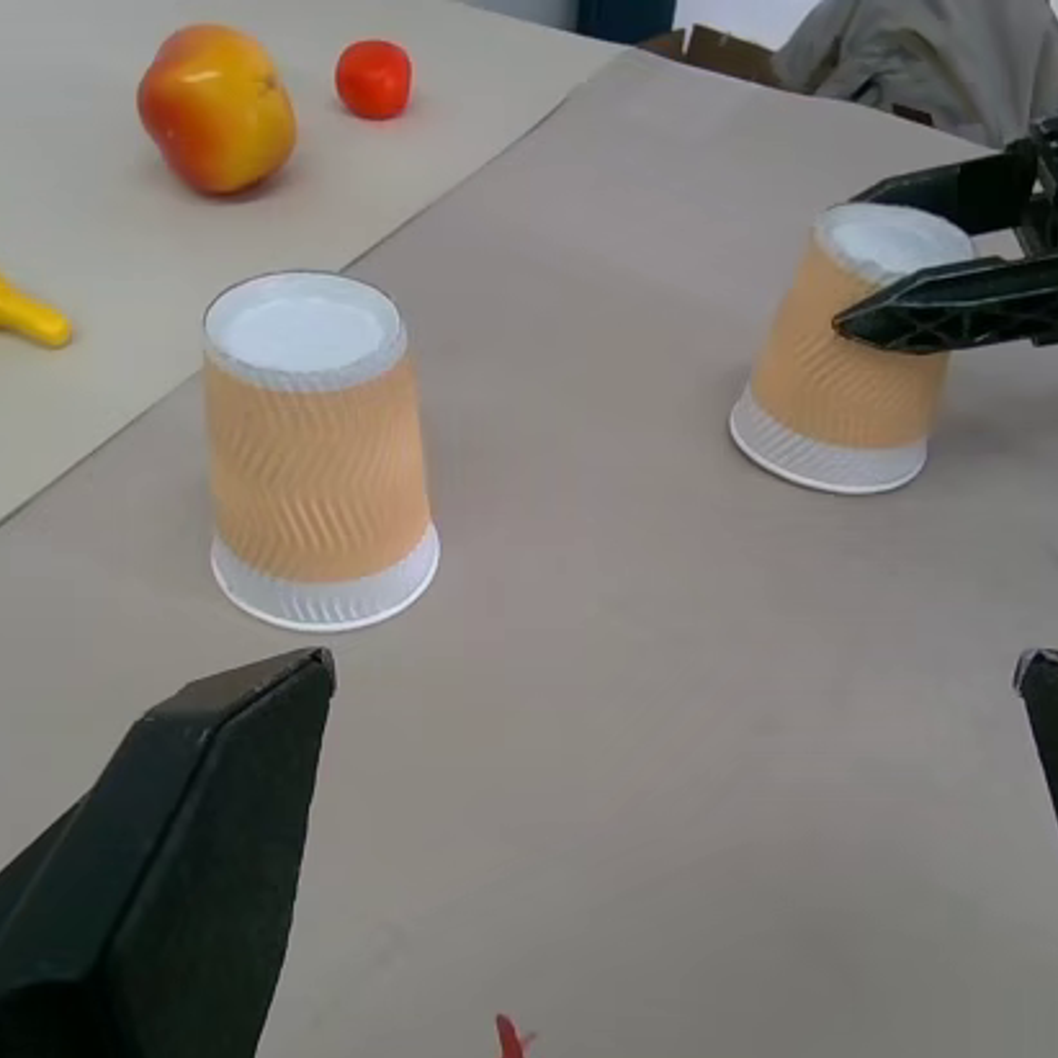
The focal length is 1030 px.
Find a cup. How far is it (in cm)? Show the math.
Position in the image: (325, 539)
Opposite edges: (312, 273), (329, 633)
Span in the image = √((329 − 312)² + (633 − 273)²) = 360 px
Physical span ≈ 10.4 cm
Distance from the camera = focal length × physical span ÷ span in the image = 1030 × 10.4 ÷ 360 = 29.8 cm
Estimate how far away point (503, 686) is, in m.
0.298
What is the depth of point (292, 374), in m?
0.258
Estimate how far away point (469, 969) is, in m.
0.238
